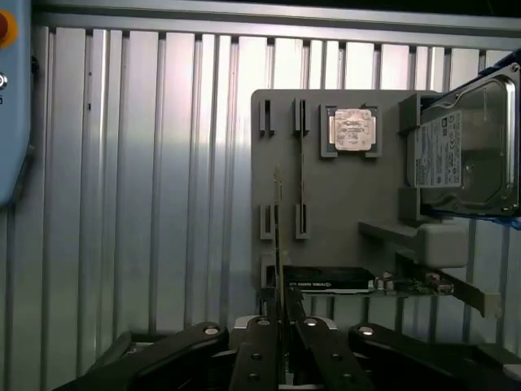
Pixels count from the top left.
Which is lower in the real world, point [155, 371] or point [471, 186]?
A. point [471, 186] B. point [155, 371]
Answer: A
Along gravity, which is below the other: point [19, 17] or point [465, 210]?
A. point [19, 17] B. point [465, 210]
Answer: A
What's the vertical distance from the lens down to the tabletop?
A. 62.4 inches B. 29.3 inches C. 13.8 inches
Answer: C
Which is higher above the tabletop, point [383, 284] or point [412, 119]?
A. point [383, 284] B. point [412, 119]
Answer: A
